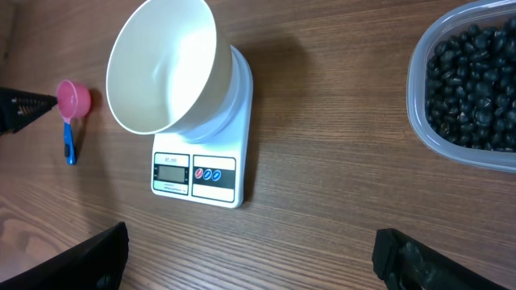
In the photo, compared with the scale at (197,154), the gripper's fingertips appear lower.
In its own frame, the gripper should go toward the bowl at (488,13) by 6 inches right and 3 inches up.
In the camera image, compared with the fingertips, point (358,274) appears lower.
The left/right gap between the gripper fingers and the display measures 5 inches left.
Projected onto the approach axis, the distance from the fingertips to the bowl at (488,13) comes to 5 inches.
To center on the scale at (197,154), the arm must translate left.
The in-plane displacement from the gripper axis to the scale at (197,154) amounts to 3 inches left and 3 inches down.
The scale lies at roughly 14 inches from the camera.
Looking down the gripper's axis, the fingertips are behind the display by 10 inches.
